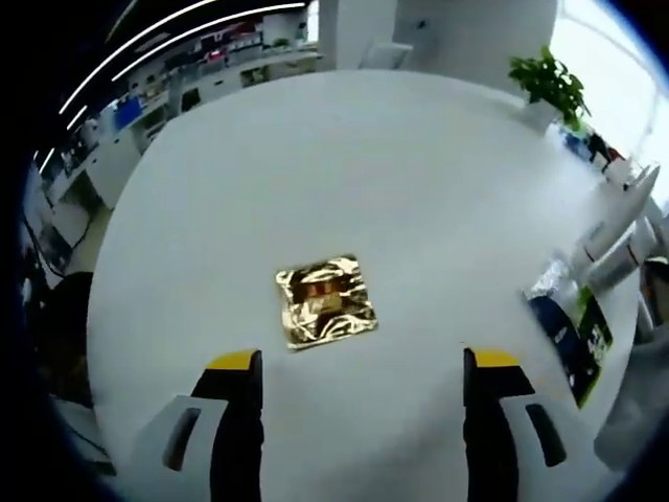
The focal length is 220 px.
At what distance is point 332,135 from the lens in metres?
0.29

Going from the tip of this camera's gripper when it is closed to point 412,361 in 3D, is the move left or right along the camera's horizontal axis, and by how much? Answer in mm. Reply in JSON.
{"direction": "right", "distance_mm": 40}

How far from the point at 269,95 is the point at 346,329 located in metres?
0.63

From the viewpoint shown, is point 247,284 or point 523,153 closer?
point 247,284

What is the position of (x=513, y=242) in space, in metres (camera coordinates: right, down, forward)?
(0.169, -0.016, 0.194)

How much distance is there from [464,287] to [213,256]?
8.73 inches

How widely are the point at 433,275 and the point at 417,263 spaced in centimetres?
1.7

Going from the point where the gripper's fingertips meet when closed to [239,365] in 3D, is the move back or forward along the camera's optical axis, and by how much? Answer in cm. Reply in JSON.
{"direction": "back", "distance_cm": 4.4}

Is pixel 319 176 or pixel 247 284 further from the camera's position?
pixel 319 176

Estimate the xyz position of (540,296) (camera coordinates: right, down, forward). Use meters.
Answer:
(0.180, 0.038, 0.157)

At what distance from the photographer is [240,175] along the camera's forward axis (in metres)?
0.24

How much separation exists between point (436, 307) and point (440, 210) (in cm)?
10.5

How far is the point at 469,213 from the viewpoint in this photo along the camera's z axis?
21.2cm

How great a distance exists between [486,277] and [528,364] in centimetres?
8.9

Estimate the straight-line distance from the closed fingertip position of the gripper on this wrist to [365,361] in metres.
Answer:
0.02

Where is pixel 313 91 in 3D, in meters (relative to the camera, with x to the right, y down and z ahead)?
(-0.113, -0.434, 0.453)

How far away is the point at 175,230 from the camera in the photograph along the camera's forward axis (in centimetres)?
19.1

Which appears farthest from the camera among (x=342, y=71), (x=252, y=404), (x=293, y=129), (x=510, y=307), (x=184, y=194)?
(x=342, y=71)

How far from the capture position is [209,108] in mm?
465

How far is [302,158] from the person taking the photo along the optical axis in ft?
0.84

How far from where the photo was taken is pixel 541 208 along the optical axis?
0.766 ft

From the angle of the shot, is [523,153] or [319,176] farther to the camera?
[523,153]

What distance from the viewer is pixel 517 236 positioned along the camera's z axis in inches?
7.85

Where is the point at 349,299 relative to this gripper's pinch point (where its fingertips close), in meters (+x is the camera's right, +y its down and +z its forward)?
(-0.002, -0.020, 0.034)

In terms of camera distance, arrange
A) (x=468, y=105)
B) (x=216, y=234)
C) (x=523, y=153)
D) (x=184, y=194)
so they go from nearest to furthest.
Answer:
(x=216, y=234) < (x=184, y=194) < (x=523, y=153) < (x=468, y=105)

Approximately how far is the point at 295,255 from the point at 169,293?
132mm

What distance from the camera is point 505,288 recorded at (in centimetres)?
16.5
